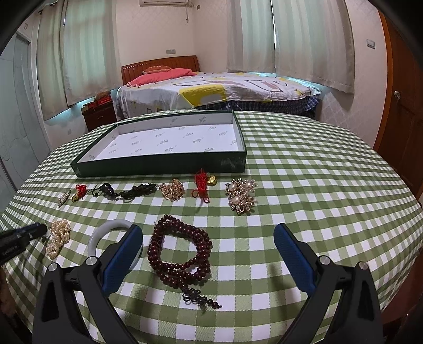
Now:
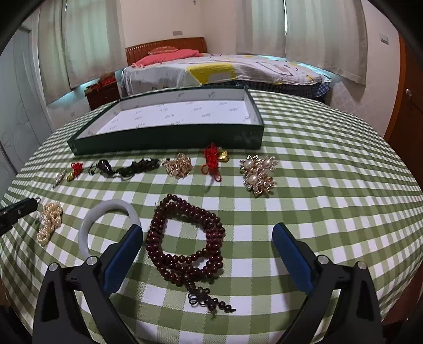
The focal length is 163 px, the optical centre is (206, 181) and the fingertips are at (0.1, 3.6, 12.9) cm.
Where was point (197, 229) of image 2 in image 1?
[189, 242]
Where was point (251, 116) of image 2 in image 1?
[238, 140]
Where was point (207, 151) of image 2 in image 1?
[197, 176]
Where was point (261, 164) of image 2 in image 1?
[243, 187]
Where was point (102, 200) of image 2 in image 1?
[107, 220]
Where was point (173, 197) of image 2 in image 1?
[169, 217]
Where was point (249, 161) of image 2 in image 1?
[233, 184]
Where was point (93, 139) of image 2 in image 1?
[95, 163]
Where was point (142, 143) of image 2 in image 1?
[140, 169]
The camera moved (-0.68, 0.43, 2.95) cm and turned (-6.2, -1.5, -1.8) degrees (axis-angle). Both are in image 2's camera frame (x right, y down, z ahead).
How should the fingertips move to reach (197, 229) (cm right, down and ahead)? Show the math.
Same point in image 1: (189, 242)
Lens distortion: small
Without the rotation = (189, 242) rotated by (6.2, 1.5, 1.8) degrees = (192, 222)
Shift in y = 222 - 229 = -7 px, too small to triangulate
Estimated depth ≈ 12.7 cm
Right of the camera = (x - centre x) * depth / focal length = (197 - 206) * 12.7 / 163 = -0.7 cm
Down from the camera = (y - centre y) * depth / focal length = (229 - 181) * 12.7 / 163 = 3.7 cm
Offset = (right, down, depth) - fingertips = (-0.7, 3.7, 12.7) - (0.1, 3.6, 12.9) = (-0.8, 0.1, -0.2) cm
Between the fingers? yes
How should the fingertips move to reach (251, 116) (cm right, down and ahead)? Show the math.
Same point in image 1: (238, 140)
Lens distortion: small
Without the rotation = (238, 140) rotated by (6.2, 1.5, 1.8) degrees = (245, 122)
Shift in x = 245 - 251 = -6 px, too small to triangulate
Estimated depth ≈ 24.4 cm
Right of the camera ≈ 7.4 cm
Down from the camera ≈ -10.7 cm
Offset = (right, down, depth) - fingertips = (7.4, -10.7, 24.4) - (0.1, 3.6, 12.9) = (7.3, -14.3, 11.5) cm
Between the fingers? no
